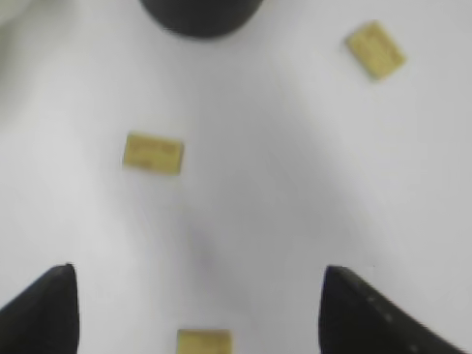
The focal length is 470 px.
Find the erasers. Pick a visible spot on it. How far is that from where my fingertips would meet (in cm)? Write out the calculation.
Where the fingertips would meet: at (198, 312), depth: about 12.0 cm
Erasers: at (153, 152), depth: about 27.0 cm
Forward = object depth - fingertip depth = 27.0 - 12.0 = 15.0 cm
Right of the fingertips: about -2.2 cm
Down from the fingertips: about -4.6 cm
Distance = sqrt(forward^2 + right^2 + down^2) = sqrt(15.0^2 + (-2.2)^2 + (-4.6)^2) = 15.8 cm
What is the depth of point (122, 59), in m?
0.278
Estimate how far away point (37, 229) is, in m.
0.281
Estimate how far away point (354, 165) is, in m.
0.287
